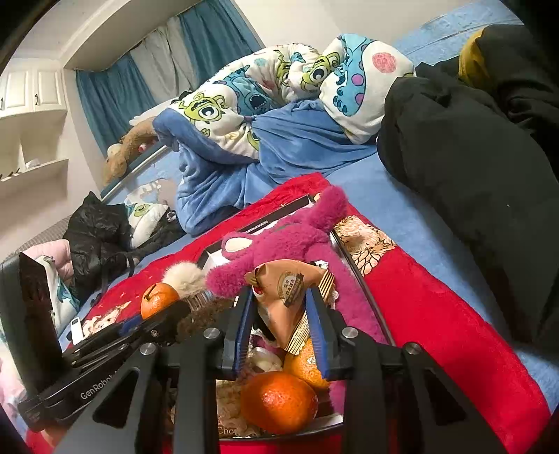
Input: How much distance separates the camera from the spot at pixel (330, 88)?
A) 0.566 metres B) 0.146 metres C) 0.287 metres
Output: A)
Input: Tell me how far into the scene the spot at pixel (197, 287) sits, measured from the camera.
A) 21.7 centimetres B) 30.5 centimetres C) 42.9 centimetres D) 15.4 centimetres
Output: A)
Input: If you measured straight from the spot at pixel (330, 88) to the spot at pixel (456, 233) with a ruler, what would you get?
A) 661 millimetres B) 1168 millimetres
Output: A)
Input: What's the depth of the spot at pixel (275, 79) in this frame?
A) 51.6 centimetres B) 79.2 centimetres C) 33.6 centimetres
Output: B)
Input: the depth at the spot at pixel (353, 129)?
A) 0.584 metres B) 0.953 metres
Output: A)
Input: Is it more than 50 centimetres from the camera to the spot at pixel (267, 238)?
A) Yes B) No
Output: B)
